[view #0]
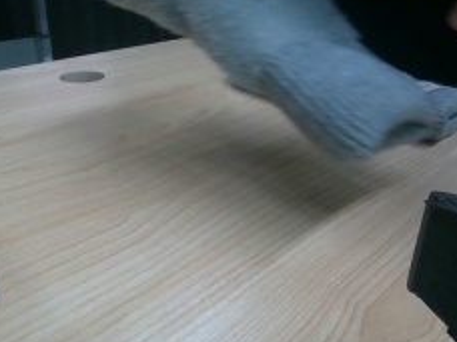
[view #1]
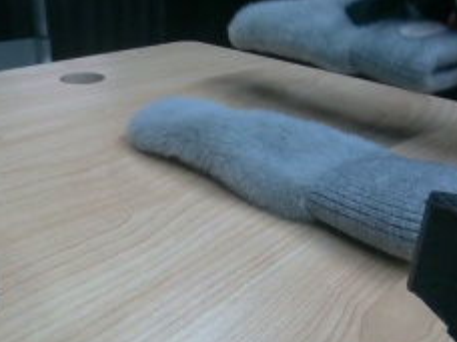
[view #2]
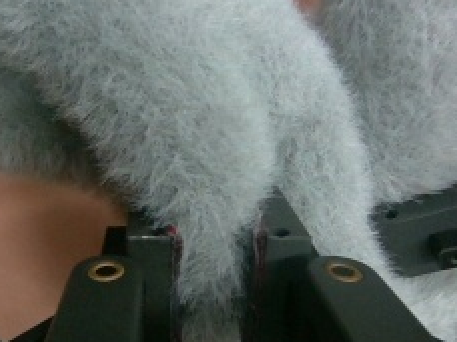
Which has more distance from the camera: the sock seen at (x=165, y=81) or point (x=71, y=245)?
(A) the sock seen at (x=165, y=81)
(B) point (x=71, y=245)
B
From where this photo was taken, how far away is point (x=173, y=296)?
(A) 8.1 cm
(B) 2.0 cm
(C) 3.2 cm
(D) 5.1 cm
A
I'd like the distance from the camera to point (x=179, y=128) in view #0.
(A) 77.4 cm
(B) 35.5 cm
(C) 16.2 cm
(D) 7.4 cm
B
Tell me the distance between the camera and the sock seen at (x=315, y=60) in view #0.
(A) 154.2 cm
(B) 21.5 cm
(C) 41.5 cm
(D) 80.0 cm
B
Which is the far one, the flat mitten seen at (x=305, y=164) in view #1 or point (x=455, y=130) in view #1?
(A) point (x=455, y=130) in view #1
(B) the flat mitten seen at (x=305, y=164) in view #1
A
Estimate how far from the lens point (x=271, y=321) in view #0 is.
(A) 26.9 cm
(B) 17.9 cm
B
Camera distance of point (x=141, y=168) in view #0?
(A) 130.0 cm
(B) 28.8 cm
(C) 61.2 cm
B
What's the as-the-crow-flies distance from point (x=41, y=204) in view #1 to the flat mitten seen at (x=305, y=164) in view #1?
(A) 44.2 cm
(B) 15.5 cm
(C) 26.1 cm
B
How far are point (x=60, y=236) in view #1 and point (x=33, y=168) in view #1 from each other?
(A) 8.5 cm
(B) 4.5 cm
A
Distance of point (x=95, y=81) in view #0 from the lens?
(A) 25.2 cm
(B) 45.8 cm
B
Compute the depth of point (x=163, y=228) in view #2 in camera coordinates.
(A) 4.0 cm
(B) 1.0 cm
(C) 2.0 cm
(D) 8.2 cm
D
